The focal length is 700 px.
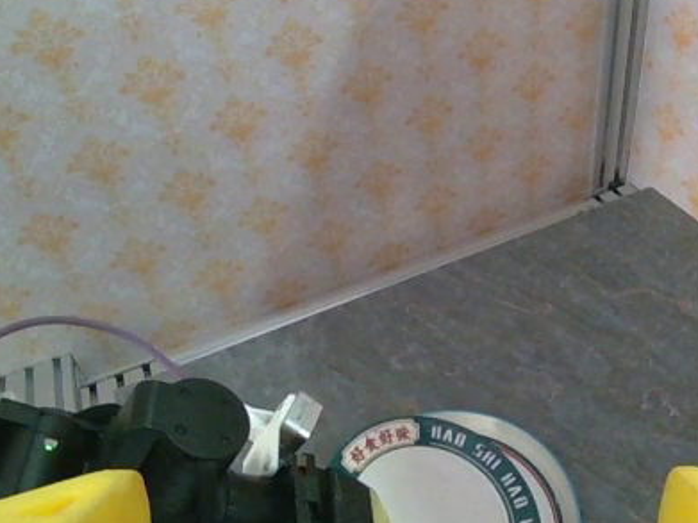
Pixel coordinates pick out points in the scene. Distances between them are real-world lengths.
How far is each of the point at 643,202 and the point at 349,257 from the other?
15.06 inches

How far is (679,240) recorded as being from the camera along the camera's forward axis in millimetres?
802

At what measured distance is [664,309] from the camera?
2.373ft

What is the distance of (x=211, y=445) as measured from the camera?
0.407 m

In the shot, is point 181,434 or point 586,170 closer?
point 181,434

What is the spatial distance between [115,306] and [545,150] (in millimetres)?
559

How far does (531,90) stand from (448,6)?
0.546 ft

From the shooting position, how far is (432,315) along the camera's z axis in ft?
2.533

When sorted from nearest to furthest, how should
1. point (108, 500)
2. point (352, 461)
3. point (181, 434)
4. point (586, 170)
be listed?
point (108, 500) < point (181, 434) < point (352, 461) < point (586, 170)

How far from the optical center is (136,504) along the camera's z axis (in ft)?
0.307

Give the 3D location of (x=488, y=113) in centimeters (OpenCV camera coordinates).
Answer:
(16.8, -17.9, 82.6)

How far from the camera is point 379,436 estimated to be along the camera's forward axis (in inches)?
24.22

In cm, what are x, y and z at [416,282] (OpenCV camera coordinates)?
(8.0, 2.4, 81.4)

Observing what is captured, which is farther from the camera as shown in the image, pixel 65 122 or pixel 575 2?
pixel 575 2

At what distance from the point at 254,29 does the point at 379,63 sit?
140mm

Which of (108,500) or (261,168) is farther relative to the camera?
(261,168)

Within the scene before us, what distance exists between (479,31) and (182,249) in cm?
40.8

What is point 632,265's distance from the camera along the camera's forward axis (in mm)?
782

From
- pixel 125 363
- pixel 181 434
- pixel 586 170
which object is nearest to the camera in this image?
pixel 181 434

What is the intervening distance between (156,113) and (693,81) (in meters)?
0.584

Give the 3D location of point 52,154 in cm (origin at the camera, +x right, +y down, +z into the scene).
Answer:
(-27.9, -10.2, 67.6)

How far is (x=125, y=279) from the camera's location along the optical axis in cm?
78.5

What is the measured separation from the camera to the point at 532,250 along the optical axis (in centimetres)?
82.8
